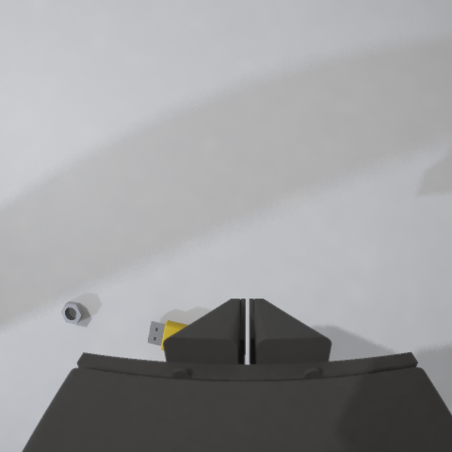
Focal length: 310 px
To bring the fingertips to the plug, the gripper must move 2.0 in left, 1.7 in down and 1.7 in forward.
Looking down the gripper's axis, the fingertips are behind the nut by 1.6 in.
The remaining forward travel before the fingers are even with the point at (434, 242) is 3.7 in.
